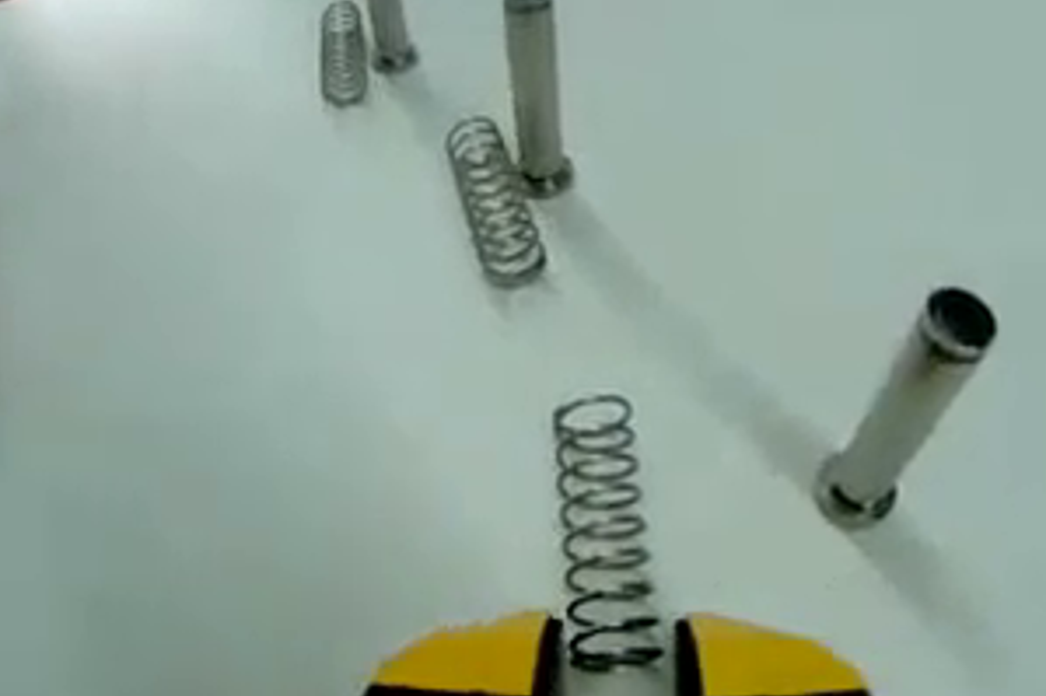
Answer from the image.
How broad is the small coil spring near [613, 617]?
Best guess: 0.6 inches.
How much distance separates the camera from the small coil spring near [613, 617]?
Roughly 4.8 inches from the viewpoint.
